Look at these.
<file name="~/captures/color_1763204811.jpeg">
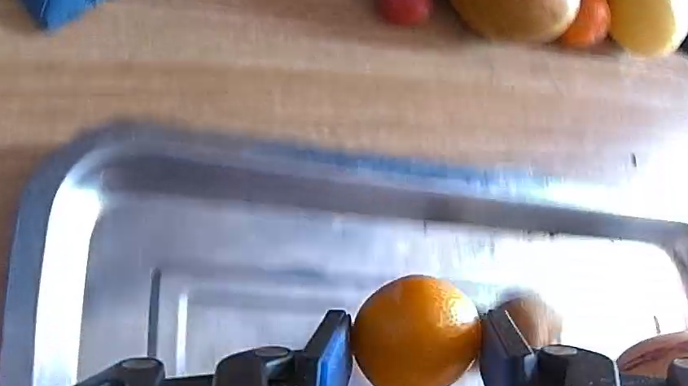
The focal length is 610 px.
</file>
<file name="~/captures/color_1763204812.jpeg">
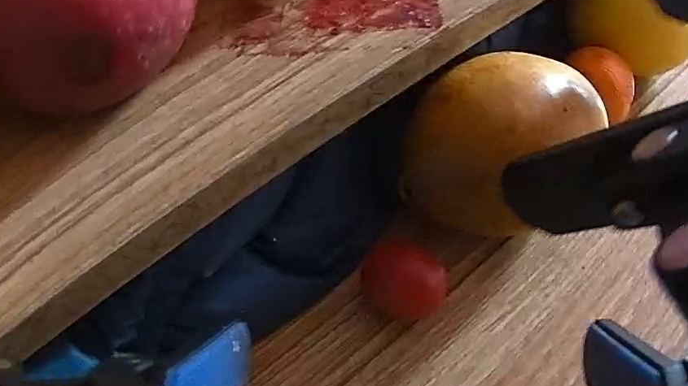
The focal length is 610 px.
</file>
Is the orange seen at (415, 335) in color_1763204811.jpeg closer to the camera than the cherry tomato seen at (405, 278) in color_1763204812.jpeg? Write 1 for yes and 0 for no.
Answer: 1
